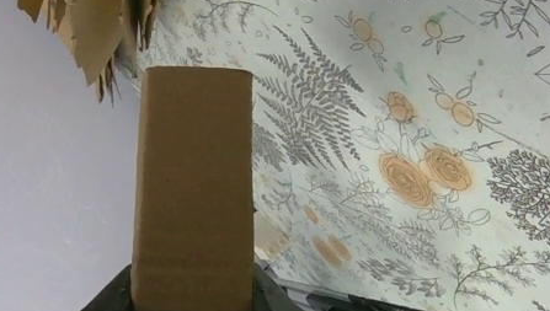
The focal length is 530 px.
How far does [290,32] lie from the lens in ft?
1.050

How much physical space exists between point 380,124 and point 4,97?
664mm

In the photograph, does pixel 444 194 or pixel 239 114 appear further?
pixel 444 194

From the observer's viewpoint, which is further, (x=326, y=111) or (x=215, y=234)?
(x=326, y=111)

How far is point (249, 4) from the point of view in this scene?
33.7cm

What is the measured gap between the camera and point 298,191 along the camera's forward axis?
479 millimetres

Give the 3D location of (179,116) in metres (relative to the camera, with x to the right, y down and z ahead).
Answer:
(-0.023, -0.009, 0.126)

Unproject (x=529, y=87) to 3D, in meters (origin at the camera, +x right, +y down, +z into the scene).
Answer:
(0.092, -0.024, 0.214)

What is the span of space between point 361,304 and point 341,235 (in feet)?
0.363

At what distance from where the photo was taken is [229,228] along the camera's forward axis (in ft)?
0.396

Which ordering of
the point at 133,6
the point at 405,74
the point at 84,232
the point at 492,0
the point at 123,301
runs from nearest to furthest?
1. the point at 123,301
2. the point at 492,0
3. the point at 405,74
4. the point at 133,6
5. the point at 84,232

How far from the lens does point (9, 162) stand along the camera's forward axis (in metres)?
0.761

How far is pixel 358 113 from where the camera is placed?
31.9 cm

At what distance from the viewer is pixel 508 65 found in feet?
0.706

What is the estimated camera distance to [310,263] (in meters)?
0.592

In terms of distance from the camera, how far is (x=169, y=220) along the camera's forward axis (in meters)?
0.119

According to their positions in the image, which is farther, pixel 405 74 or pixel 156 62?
pixel 156 62

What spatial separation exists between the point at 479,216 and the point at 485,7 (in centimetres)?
12.0

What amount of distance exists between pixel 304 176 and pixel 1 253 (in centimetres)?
53.8

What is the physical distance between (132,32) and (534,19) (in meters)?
0.284

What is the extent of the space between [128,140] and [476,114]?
65.4 centimetres

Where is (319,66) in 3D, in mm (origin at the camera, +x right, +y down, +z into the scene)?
(24, -50, 319)

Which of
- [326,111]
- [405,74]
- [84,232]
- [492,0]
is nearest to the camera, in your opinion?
[492,0]
